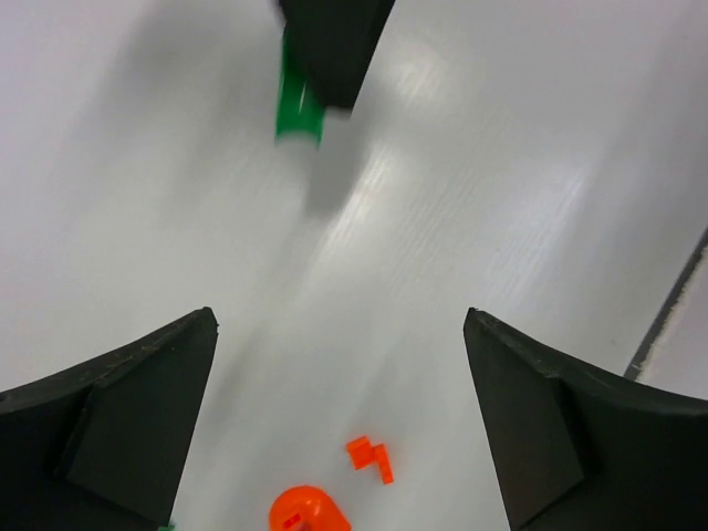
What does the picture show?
A gripper's dark jaws are over a shiny pale surface with small orange-red pieces near the bottom and a green piece by a dark object at the top.
what is distance between the spot at pixel (645, 498) and the small orange-red lego located at (368, 456)
(Unit: centimetres) A rough figure will do.
25 cm
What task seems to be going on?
It looks like small plastic pieces are being handled, perhaps picked up or sorted, though the photo doesn't make the exact task clear.
Now find how far the orange-red round lego located at (303, 510) is from the spot at pixel (128, 302). (Unit: centimetres) A rough figure will do.
18 cm
Report the depth value at the small orange-red lego located at (368, 456). (Unit: centimetres) A rough figure will do.
29 cm
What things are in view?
Two dark gripper jaws, a pale shiny surface, small orange-red pieces, a green piece, a dark object at the top and a dark edge strip at the right.
